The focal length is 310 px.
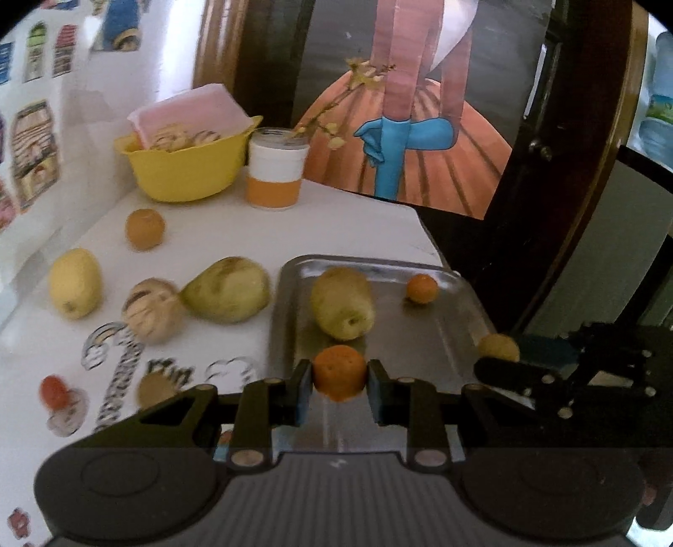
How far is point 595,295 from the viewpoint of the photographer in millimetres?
553

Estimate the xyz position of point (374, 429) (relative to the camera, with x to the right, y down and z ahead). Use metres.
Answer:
(0.025, 0.093, 0.196)

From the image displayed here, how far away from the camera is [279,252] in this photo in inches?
13.48

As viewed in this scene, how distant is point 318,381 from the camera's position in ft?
0.469

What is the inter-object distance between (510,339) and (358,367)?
10.4 cm

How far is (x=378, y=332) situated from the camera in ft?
0.886

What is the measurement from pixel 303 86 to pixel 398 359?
0.647m

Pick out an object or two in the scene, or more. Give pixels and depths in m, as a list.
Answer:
- striped melon [152,309]: 0.189 m
- big pear [227,288]: 0.218 m
- white-and-orange cup [276,172]: 0.383 m
- yellow bowl [184,168]: 0.329 m
- lemon [75,288]: 0.182 m
- yellow-green pear [343,306]: 0.230 m

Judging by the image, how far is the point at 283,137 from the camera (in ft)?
1.199

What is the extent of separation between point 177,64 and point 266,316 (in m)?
0.479

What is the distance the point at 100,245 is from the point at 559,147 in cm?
102.4

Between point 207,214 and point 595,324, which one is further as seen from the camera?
point 207,214

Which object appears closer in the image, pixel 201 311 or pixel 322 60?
pixel 201 311

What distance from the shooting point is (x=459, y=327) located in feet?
0.948

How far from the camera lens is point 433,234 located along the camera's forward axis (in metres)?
0.874

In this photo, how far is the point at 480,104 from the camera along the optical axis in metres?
0.629

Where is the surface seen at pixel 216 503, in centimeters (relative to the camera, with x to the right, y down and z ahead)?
(-2.2, 3.9, 4.4)

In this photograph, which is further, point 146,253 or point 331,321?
point 146,253
